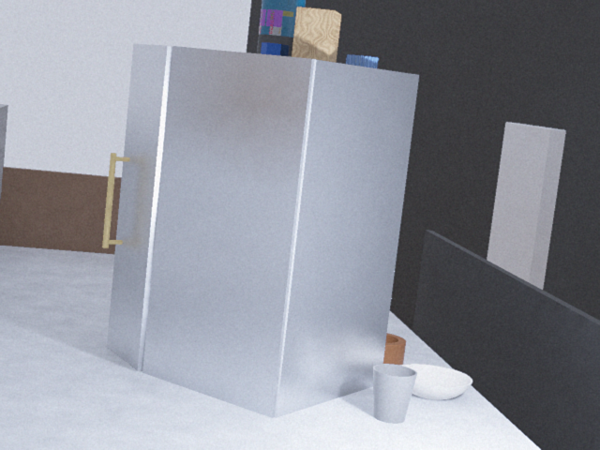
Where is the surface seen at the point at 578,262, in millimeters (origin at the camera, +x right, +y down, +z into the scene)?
(1397, 190, 5179)

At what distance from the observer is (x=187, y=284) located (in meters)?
1.712

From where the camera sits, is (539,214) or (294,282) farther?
(539,214)

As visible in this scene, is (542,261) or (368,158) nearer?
(368,158)

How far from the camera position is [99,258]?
2.780m

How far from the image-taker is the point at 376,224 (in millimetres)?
1770

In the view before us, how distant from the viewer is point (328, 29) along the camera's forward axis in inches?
63.34

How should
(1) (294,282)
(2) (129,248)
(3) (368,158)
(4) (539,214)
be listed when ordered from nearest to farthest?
1. (1) (294,282)
2. (3) (368,158)
3. (2) (129,248)
4. (4) (539,214)

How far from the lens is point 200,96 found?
5.506 ft

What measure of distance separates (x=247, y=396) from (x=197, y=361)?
114mm

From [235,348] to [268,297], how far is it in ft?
0.358

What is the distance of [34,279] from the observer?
242.3 centimetres

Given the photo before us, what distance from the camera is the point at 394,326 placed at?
7.729 feet

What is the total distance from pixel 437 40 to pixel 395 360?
417.3cm

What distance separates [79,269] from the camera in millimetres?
2600

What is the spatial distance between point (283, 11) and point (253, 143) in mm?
295

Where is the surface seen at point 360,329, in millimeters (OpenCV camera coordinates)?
(104, 181, 1786)
